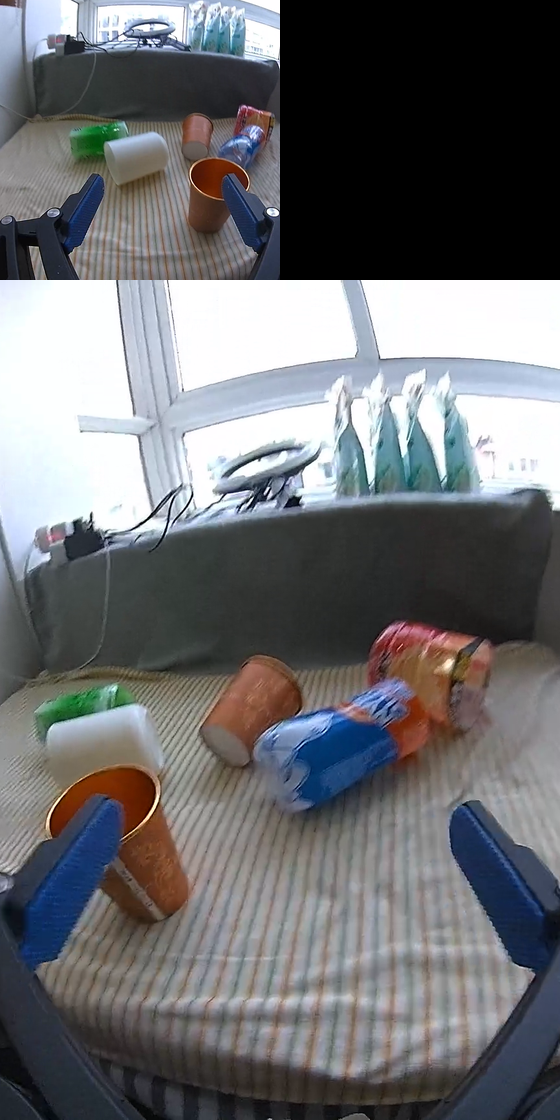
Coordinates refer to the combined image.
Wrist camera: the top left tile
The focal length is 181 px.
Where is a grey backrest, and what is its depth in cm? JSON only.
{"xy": [154, 79], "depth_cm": 51.5}
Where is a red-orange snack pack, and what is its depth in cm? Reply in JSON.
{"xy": [254, 121], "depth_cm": 39.1}
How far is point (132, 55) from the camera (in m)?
0.48
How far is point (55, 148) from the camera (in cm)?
36.1
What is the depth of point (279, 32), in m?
1.18
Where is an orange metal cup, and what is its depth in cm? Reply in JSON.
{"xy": [208, 196], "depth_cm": 16.7}
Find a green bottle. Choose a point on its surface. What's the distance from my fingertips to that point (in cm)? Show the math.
Where the fingertips would meet: at (163, 175), depth ≈ 13.1 cm
Green bottle: at (96, 138), depth ≈ 32.4 cm
Ahead = object depth - fingertip depth = 32.4 - 13.1 = 19.3 cm
Right of the fingertips ≈ -12.6 cm
Down from the fingertips ≈ -1.5 cm
Straight-line distance = √(ahead² + right² + down²) = √(19.3² + (-12.6)² + (-1.5)²) = 23.1 cm
